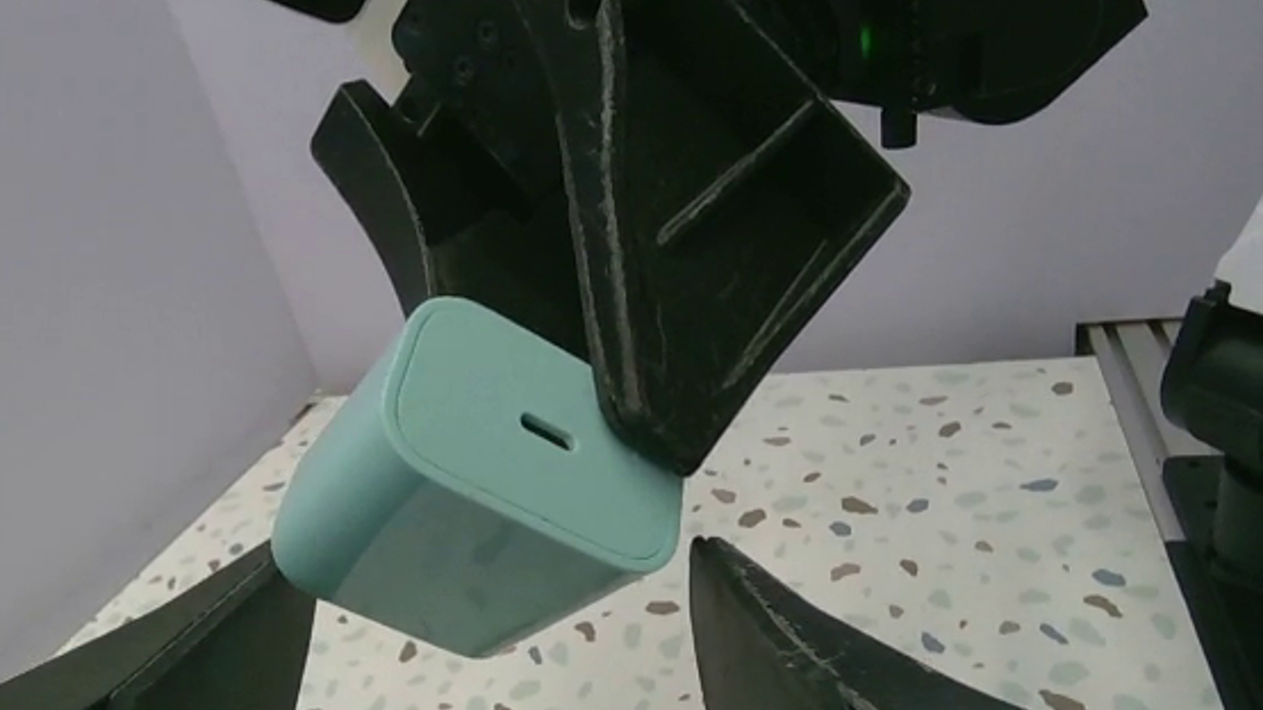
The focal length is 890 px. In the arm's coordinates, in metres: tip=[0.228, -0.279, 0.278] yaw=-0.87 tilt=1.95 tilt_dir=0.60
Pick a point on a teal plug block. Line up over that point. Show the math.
Teal plug block: pixel (467, 504)
Where the gripper would land: below the image
Gap right in the image ≈ 0.007 m
Gap up in the image ≈ -0.036 m (measured parallel to the ground, though from here the point appears above the landing spot)
Image right, in the arm's axes = (cos(yaw), sin(yaw)) = (cos(-0.87), sin(-0.87)) = (0.645, -0.764)
Image up, in the arm's axes = (-sin(yaw), cos(yaw)) = (0.764, 0.645)
Move = gap right × image right + gap up × image up = 0.007 × (0.645, -0.764) + (-0.036) × (0.764, 0.645) = (-0.023, -0.029) m
Target = tip + move = (0.228, -0.279) + (-0.023, -0.029) = (0.205, -0.308) m
Distance to move = √((-0.023)² + (-0.029)²) = 0.037 m
Lined up before the move (within 0.02 m)? 0.037 ≥ 0.02, so no
